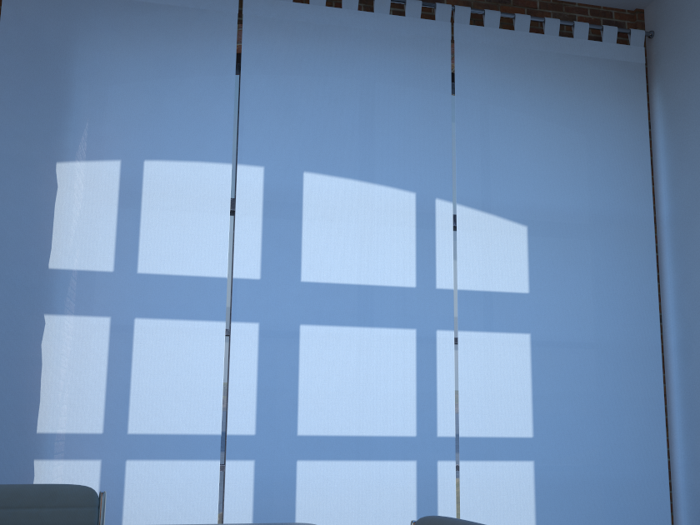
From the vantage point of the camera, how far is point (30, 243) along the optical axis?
13.0 feet

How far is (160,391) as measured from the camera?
395 cm

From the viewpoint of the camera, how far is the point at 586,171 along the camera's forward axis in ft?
15.7

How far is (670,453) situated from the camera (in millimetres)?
4590

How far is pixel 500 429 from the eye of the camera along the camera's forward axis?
14.2ft

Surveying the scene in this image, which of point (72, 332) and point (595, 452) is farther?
point (595, 452)

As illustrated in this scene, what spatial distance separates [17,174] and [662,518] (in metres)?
4.24

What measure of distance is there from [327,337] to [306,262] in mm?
456

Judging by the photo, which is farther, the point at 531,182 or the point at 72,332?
the point at 531,182

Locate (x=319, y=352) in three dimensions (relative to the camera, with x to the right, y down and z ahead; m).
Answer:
(-0.17, 0.51, 4.18)

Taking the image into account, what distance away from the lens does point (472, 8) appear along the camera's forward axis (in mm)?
4842

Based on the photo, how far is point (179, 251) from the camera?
13.5 feet

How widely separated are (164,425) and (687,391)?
310cm

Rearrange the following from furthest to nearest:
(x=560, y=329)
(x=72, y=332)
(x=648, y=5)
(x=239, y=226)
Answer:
(x=648, y=5) → (x=560, y=329) → (x=239, y=226) → (x=72, y=332)

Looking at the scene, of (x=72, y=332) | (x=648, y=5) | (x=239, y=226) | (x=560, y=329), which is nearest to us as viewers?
(x=72, y=332)

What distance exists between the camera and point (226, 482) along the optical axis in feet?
12.9

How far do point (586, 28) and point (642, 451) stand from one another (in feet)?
9.06

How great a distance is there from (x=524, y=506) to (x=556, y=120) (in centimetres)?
242

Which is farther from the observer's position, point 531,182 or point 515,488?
point 531,182

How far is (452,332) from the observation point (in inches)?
172

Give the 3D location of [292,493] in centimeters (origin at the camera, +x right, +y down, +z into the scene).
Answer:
(-32, 127, 398)

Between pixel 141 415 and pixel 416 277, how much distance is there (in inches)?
68.8

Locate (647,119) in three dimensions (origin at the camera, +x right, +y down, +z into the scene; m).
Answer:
(1.97, -0.95, 4.97)
